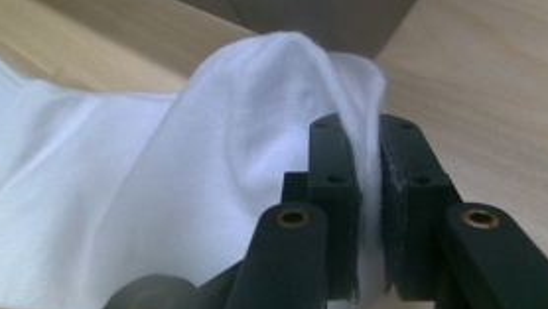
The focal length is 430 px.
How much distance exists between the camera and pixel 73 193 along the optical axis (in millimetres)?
166

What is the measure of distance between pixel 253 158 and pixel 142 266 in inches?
1.75

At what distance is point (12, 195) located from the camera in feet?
0.574

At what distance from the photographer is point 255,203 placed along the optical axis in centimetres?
12.8

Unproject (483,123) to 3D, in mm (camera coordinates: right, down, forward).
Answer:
(72, -11, 140)

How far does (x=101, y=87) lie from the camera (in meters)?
0.193

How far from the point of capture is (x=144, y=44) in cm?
19.6

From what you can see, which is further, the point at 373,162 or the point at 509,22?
the point at 509,22

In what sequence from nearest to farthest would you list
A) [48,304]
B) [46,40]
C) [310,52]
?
[310,52], [48,304], [46,40]

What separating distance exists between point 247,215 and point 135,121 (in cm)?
7.4

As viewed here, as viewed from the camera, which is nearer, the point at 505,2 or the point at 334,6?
the point at 334,6

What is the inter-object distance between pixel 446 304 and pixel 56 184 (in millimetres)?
150

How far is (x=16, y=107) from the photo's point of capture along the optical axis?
0.194 meters

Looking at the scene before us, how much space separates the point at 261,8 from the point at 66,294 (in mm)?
113

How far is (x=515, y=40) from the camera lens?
0.488ft

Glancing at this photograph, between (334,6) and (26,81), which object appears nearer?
(334,6)

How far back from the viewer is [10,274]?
0.496 feet

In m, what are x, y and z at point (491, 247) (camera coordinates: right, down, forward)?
(0.032, 0.014, 0.060)

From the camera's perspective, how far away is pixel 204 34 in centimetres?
18.9

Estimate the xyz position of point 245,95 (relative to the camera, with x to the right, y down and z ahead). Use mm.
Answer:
(-8, -18, 129)

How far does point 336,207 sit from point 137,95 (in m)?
0.129

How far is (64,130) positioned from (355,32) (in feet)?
0.406

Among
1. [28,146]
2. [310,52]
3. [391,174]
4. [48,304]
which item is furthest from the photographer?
[28,146]
